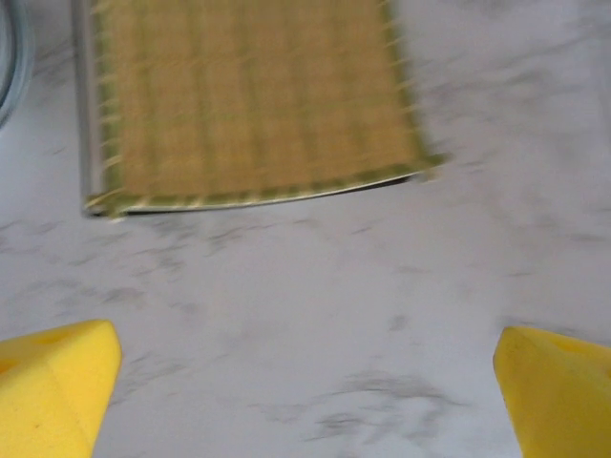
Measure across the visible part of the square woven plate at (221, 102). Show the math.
Real span ≈ 22.4 cm
Edges: (83, 109), (409, 88)
Span in pixels = √((409 − 83)² + (109 − 88)²) = 327 px
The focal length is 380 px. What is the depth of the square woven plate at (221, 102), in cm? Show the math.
Depth = focal length × real span ÷ span in pixels = 380 × 22.4 ÷ 327 = 26.0 cm
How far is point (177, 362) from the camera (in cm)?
24.5
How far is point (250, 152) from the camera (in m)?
0.251
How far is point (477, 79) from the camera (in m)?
0.306
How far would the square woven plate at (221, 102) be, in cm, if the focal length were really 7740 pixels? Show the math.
Depth = focal length × real span ÷ span in pixels = 7740 × 22.4 ÷ 327 = 530.2 cm
